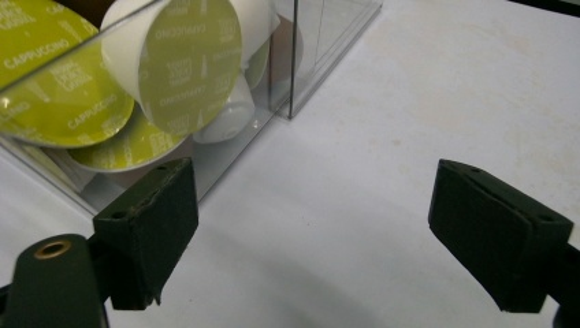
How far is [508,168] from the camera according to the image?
18.0 cm

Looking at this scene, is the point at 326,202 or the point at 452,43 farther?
the point at 452,43

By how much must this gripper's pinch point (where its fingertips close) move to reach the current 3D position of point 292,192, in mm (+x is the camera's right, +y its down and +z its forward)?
(-7, 7, 51)

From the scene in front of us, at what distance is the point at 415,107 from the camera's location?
0.689 ft

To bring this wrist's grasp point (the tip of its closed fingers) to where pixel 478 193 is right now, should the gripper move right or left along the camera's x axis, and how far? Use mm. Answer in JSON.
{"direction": "right", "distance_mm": 39}

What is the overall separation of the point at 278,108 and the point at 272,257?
99 mm

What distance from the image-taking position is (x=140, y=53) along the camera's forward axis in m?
0.088

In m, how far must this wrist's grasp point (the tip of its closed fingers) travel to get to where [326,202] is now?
0.051

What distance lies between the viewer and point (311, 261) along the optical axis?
141 mm

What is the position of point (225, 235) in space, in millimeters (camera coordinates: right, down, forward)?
(-32, 35, 147)

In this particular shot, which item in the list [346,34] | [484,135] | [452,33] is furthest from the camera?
[452,33]

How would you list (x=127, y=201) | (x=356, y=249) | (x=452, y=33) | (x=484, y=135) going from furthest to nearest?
(x=452, y=33), (x=484, y=135), (x=356, y=249), (x=127, y=201)

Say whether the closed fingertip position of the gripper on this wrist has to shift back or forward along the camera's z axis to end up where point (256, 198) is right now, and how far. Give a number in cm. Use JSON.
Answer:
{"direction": "forward", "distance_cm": 4.8}

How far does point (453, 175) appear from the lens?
83 millimetres

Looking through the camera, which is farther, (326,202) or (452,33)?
(452,33)

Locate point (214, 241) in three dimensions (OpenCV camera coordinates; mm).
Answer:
(-37, 37, 145)

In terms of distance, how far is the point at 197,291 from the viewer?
13.1cm

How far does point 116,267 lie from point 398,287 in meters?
0.119

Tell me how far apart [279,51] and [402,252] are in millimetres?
121

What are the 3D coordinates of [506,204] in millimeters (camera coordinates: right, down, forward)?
(51, 9, 68)

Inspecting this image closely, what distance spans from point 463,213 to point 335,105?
139 millimetres

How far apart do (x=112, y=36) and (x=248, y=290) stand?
11.2cm

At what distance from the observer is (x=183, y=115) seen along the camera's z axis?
11.2 centimetres

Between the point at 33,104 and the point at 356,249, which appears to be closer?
the point at 33,104

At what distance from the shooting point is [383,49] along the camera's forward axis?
0.252m

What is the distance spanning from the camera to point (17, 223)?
0.476 feet

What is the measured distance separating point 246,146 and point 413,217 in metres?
0.103
